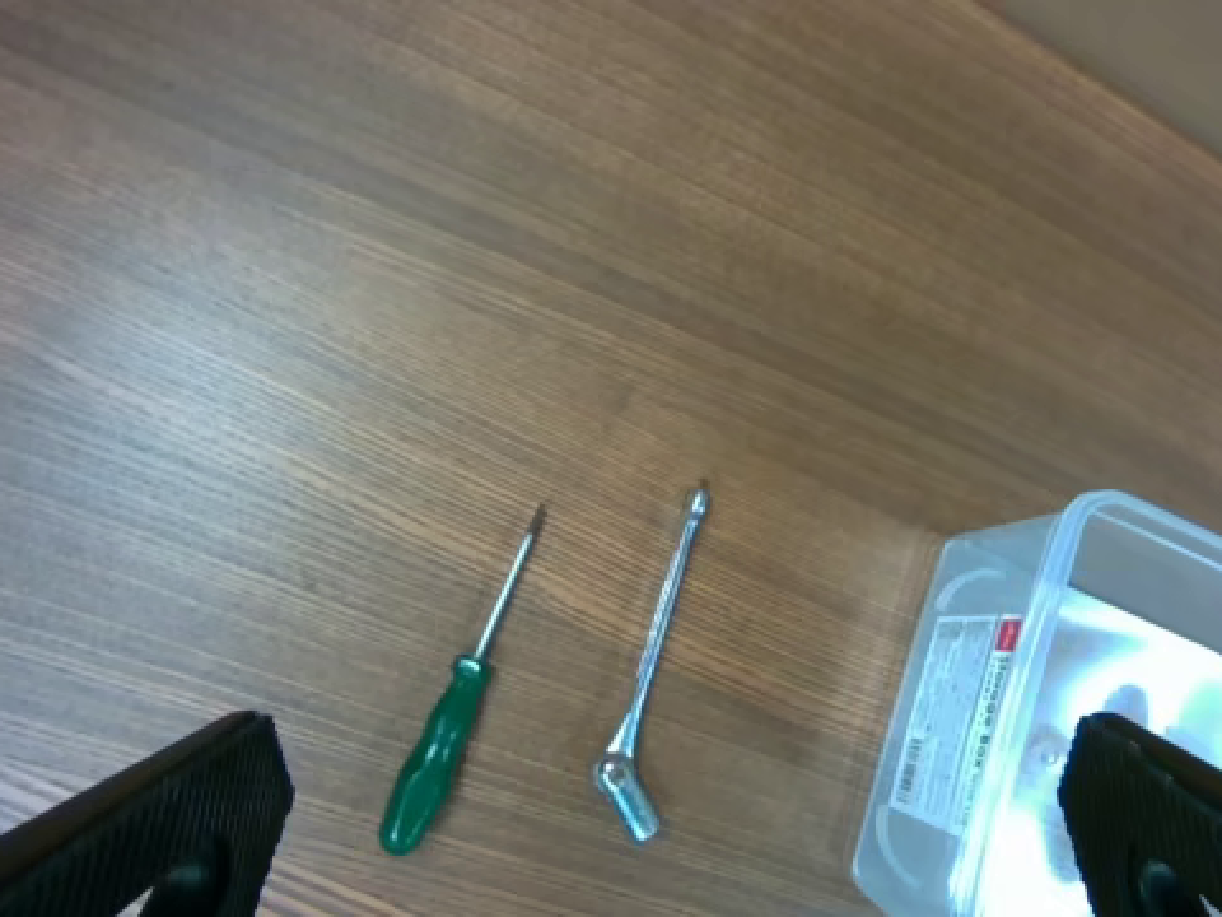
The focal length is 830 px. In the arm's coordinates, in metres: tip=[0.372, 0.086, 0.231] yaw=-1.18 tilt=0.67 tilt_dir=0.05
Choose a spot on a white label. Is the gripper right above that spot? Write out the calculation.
White label: pixel (961, 683)
Going straight down, the gripper lands at: (519, 643)
Gap right in the picture ≈ 0.164 m
Gap up in the picture ≈ -0.014 m
Picture right, in the arm's axes = (cos(yaw), sin(yaw)) = (cos(-1.18), sin(-1.18)) = (0.381, -0.925)
Picture up, in the arm's axes = (-sin(yaw), cos(yaw)) = (0.925, 0.381)
Move = gap right · picture right + gap up · picture up = 0.164 · (0.381, -0.925) + (-0.014) · (0.925, 0.381) = (0.050, -0.157) m
Goal = tip + move = (0.372, 0.086) + (0.050, -0.157) = (0.422, -0.071) m
Distance to move = √(0.050² + (-0.157)²) = 0.165 m
Lined up (within 0.02 m)? 0.165 ≥ 0.02, so no
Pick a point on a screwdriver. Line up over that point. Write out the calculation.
Screwdriver: pixel (421, 788)
Going straight down, the gripper lands at: (519, 643)
Gap right in the picture ≈ -0.035 m
Gap up in the picture ≈ -0.053 m
Picture right, in the arm's axes = (cos(yaw), sin(yaw)) = (cos(-1.18), sin(-1.18)) = (0.381, -0.925)
Picture up, in the arm's axes = (-sin(yaw), cos(yaw)) = (0.925, 0.381)
Move = gap right · picture right + gap up · picture up = -0.035 · (0.381, -0.925) + (-0.053) · (0.925, 0.381) = (-0.062, 0.012) m
Goal = tip + move = (0.372, 0.086) + (-0.062, 0.012) = (0.310, 0.098) m
Distance to move = √((-0.062)² + 0.012²) = 0.063 m
Lined up to begin with (within 0.02 m)? 0.063 ≥ 0.02, so no
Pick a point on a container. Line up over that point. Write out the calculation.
Container: pixel (1101, 610)
Going straight down, the gripper lands at: (519, 643)
Gap right in the picture ≈ 0.280 m
Gap up in the picture ≈ 0.015 m
Picture right, in the arm's axes = (cos(yaw), sin(yaw)) = (cos(-1.18), sin(-1.18)) = (0.381, -0.925)
Picture up, in the arm's axes = (-sin(yaw), cos(yaw)) = (0.925, 0.381)
Move = gap right · picture right + gap up · picture up = 0.280 · (0.381, -0.925) + 0.015 · (0.925, 0.381) = (0.121, -0.253) m
Goal = tip + move = (0.372, 0.086) + (0.121, -0.253) = (0.493, -0.167) m
Distance to move = √(0.121² + (-0.253)²) = 0.280 m
Lined up to begin with (within 0.02 m)? 0.280 ≥ 0.02, so no
